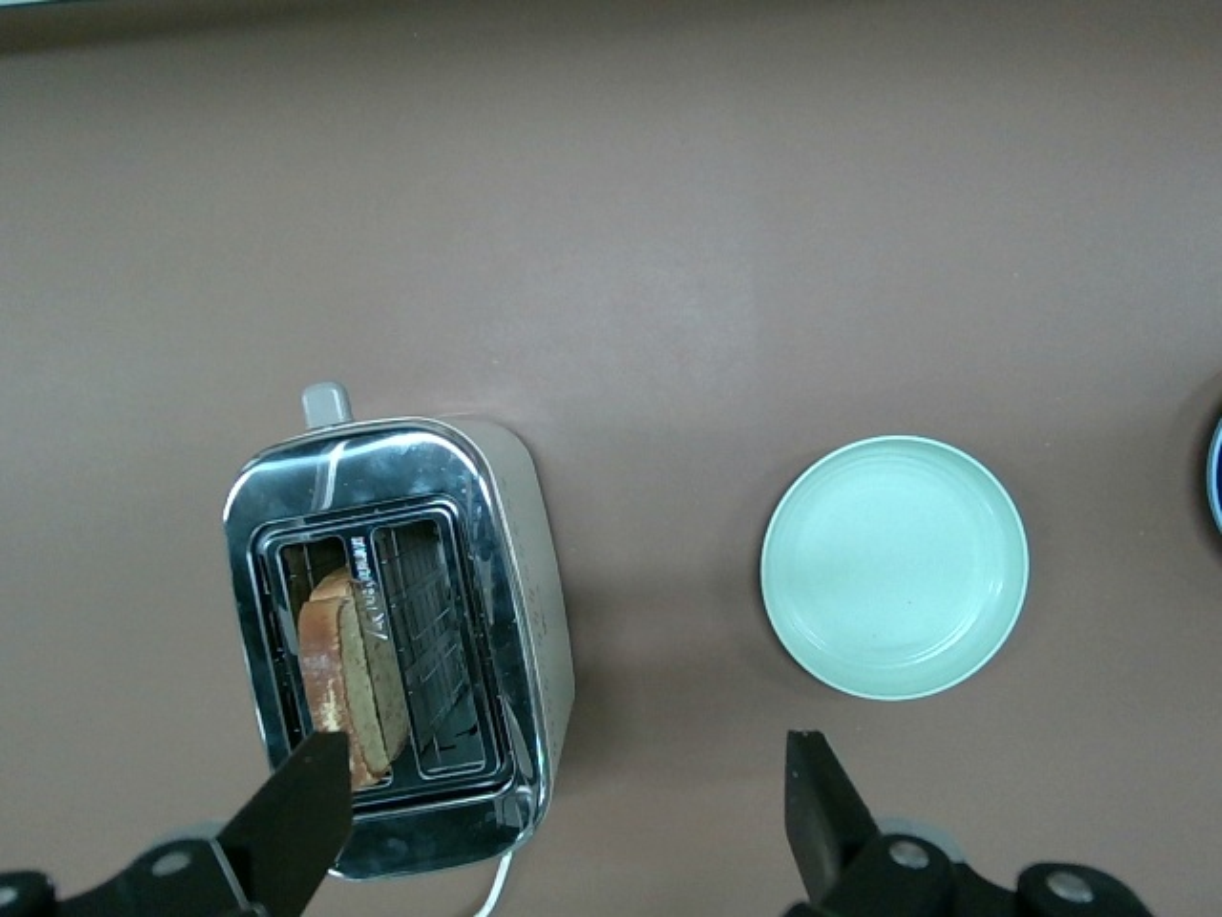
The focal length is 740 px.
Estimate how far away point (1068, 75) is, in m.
0.542
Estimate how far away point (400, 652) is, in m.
0.407
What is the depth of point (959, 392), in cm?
55.8
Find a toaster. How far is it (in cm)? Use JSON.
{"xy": [417, 505], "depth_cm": 39.0}
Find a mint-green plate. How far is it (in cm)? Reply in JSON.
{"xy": [892, 568], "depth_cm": 56.2}
